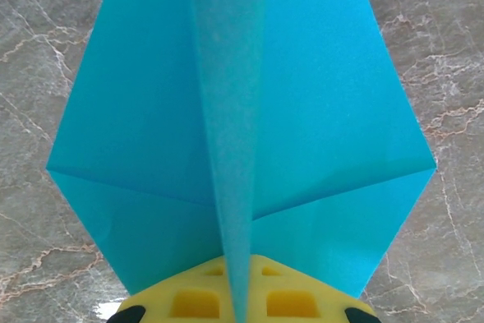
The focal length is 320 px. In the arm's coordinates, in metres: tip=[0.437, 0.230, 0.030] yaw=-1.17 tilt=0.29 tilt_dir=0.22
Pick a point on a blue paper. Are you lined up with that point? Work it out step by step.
Blue paper: at (238, 123)
Where the gripper would land: (244, 252)
Offset right in the image ≈ -0.003 m
Offset up in the image ≈ 0.042 m
Image right, in the arm's axes = (cos(yaw), sin(yaw)) = (cos(-1.17), sin(-1.17)) = (0.390, -0.921)
Image up, in the arm's axes = (-sin(yaw), cos(yaw)) = (0.921, 0.390)
Move = offset right · image right + offset up · image up = -0.003 · (0.390, -0.921) + 0.042 · (0.921, 0.390) = (0.038, 0.019) m
New position = tip + move = (0.437, 0.230) + (0.038, 0.019) = (0.475, 0.249) m
Distance to move = √(0.038² + 0.019²) = 0.042 m
Lined up (within 0.02 m)? 0.042 ≥ 0.02, so no
